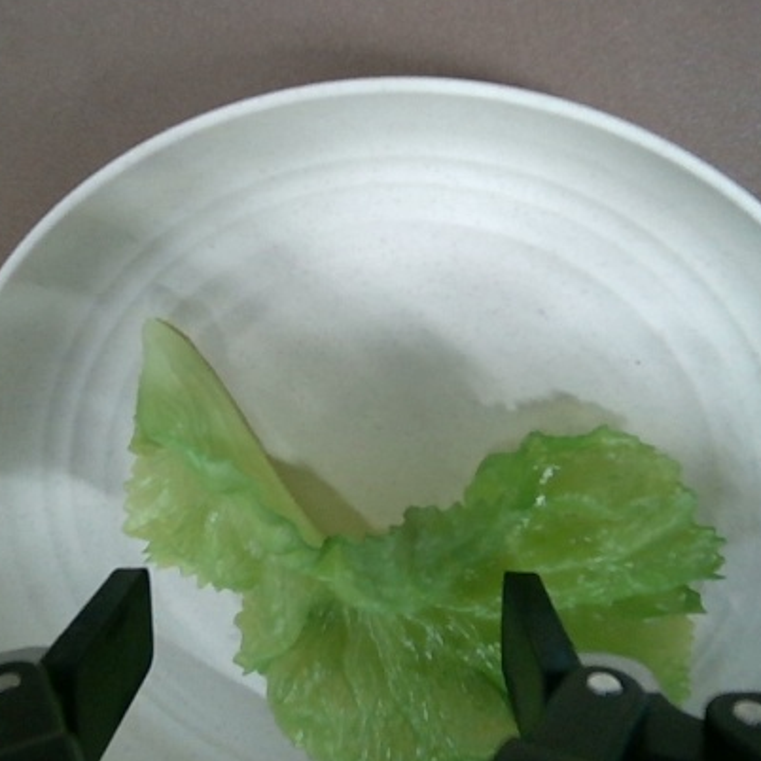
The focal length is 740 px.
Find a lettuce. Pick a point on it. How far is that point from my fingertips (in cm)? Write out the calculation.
Where the fingertips would meet: pixel (325, 624), depth ≈ 16.4 cm
Lettuce: pixel (460, 623), depth ≈ 17.3 cm
Ahead = object depth - fingertip depth = 17.3 - 16.4 = 0.9 cm
Right of the fingertips ≈ 3.2 cm
Down from the fingertips ≈ 0.3 cm
Distance = √(ahead² + right² + down²) = √(0.9² + 3.2² + 0.3²) = 3.3 cm
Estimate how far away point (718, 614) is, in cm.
18.7
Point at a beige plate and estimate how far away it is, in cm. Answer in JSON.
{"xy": [385, 264], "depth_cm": 16.8}
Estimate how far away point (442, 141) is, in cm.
14.4
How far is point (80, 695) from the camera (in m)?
0.118
